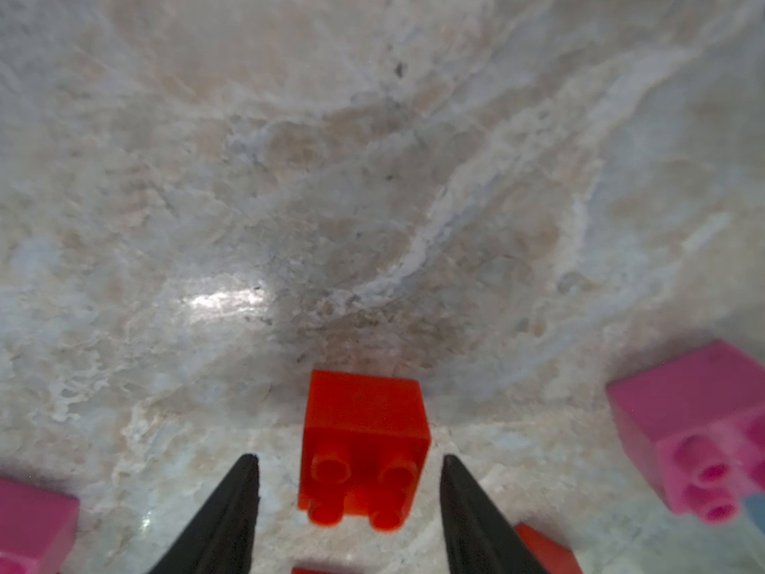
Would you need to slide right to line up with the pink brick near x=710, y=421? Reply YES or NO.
YES
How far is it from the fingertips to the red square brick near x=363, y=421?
2 centimeters
